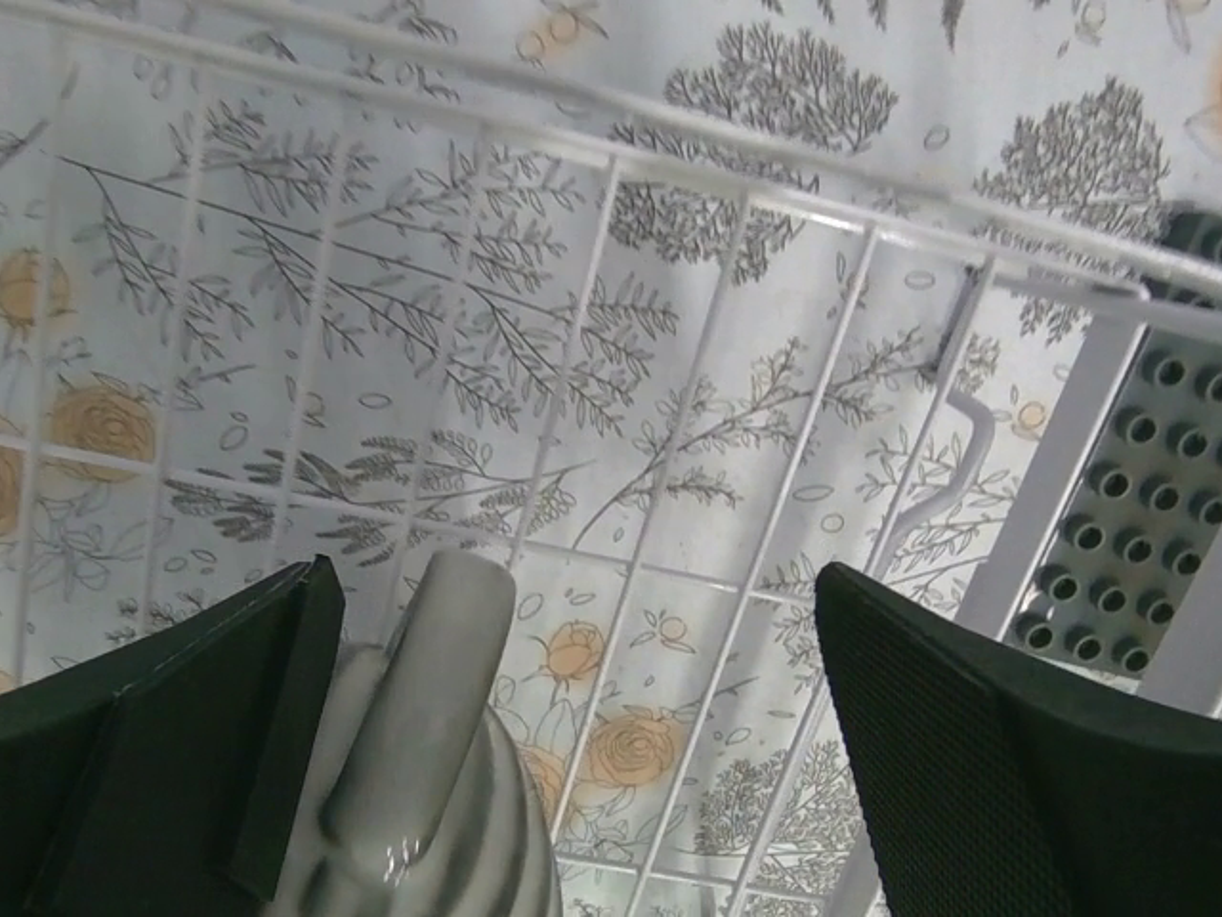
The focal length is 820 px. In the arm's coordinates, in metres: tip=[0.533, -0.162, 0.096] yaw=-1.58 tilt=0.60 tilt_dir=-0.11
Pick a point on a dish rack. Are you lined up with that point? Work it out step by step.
Dish rack: at (1028, 256)
Spot straight below the gripper: (556, 456)
Gap right in the picture ≈ 0.125 m
Gap up in the picture ≈ 0.053 m
Picture right, in the arm's axes = (cos(yaw), sin(yaw)) = (cos(-1.58), sin(-1.58)) = (-0.009, -1.000)
Picture up, in the arm's axes = (-sin(yaw), cos(yaw)) = (1.000, -0.009)
Move = gap right * picture right + gap up * picture up = 0.125 * (-0.009, -1.000) + 0.053 * (1.000, -0.009) = (0.052, -0.125) m
Target = tip + move = (0.533, -0.162) + (0.052, -0.125) = (0.585, -0.287) m
Distance to move = sqrt(0.052^2 + (-0.125)^2) = 0.135 m
Lined up (within 0.02 m)? 0.135 >= 0.02, so no
